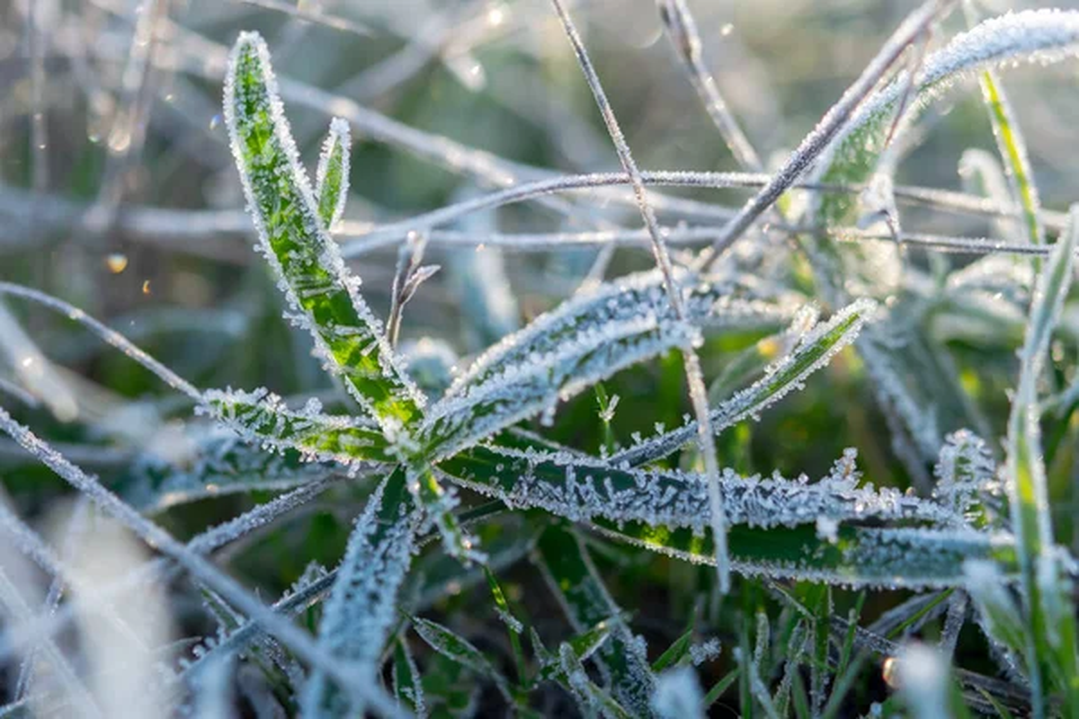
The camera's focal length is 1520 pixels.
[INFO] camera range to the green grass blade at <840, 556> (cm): 17
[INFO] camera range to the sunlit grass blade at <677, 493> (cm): 17
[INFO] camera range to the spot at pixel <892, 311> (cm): 22
